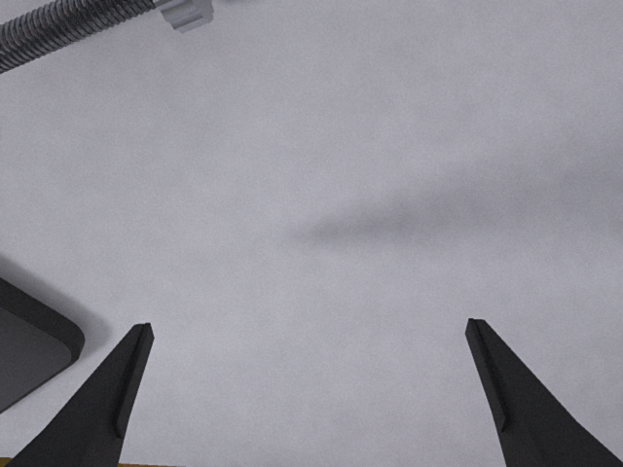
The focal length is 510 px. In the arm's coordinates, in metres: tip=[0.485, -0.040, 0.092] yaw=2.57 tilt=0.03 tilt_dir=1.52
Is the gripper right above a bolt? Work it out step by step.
Bolt: at (85, 21)
Spot straight below the gripper: (307, 252)
Offset right in the picture ≈ -0.041 m
Offset up in the picture ≈ 0.068 m
Picture right, in the arm's axes = (cos(yaw), sin(yaw)) = (cos(2.57), sin(2.57)) = (-0.841, 0.541)
Picture up, in the arm's axes = (-sin(yaw), cos(yaw)) = (-0.541, -0.841)
Move = offset right × picture right + offset up × picture up = -0.041 × (-0.841, 0.541) + 0.068 × (-0.541, -0.841) = (-0.002, -0.079) m
New position = tip + move = (0.485, -0.040) + (-0.002, -0.079) = (0.483, -0.119) m
Distance to move = √((-0.002)² + (-0.079)²) = 0.079 m
Lined up (within 0.02 m)? 0.079 ≥ 0.02, so no
